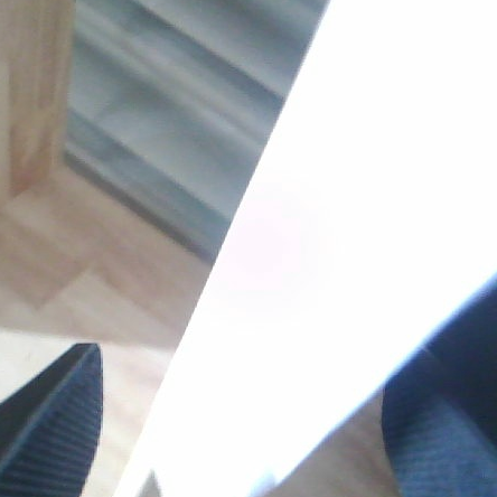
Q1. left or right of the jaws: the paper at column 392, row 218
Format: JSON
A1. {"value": "right"}

